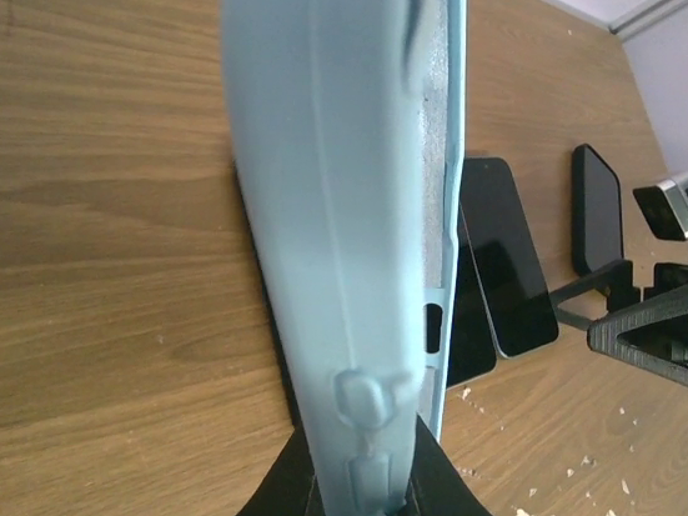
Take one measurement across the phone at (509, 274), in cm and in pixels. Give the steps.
Real size: about 14.5 cm
Endpoints: (478, 158), (530, 349)
Size in the image = sqrt((530 - 478)^2 + (349 - 158)^2) = 198 px
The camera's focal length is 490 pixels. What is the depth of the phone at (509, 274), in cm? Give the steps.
Depth = focal length * real size / size in the image = 490 * 14.5 / 198 = 35.9 cm
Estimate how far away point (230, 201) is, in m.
0.24
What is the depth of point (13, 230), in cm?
17.9
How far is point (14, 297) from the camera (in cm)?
17.4
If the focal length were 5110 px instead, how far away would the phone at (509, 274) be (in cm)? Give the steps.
Depth = focal length * real size / size in the image = 5110 * 14.5 / 198 = 374.2 cm
